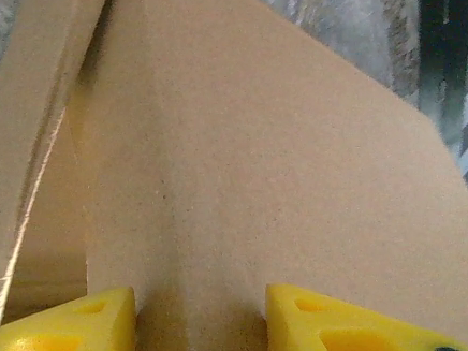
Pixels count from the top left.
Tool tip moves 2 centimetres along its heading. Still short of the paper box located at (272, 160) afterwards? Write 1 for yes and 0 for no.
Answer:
1
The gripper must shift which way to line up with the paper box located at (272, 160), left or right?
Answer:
right
